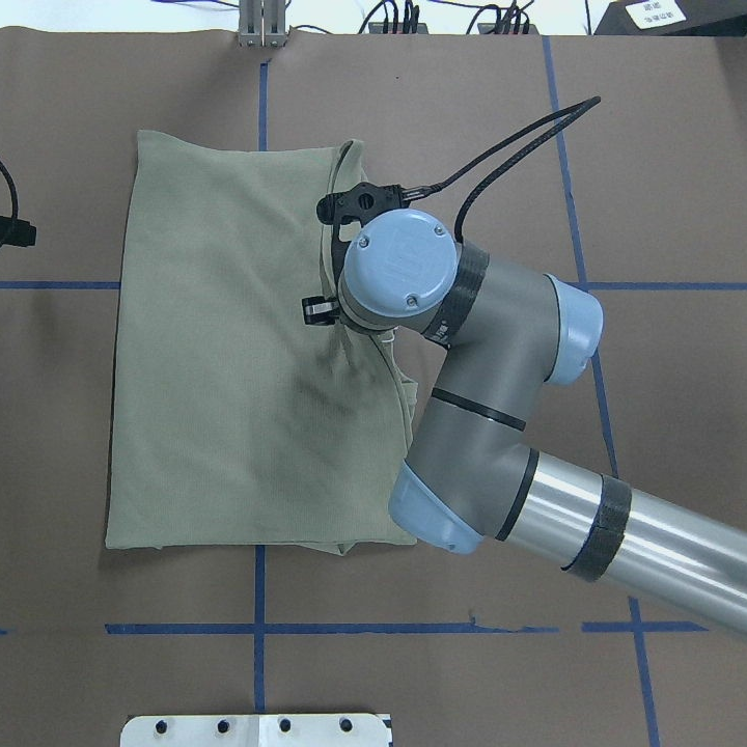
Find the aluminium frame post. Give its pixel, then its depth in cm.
(261, 23), 98.6 cm
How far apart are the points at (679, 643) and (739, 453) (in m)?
0.230
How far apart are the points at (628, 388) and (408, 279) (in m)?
0.479
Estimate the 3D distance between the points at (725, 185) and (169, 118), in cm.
74.8
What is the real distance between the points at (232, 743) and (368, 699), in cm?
14.2
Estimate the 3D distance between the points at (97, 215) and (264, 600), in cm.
52.2
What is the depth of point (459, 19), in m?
1.195
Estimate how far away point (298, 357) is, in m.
0.855
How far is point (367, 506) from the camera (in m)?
0.801
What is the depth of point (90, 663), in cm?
74.1
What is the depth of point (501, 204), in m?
0.941
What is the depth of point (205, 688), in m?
0.737
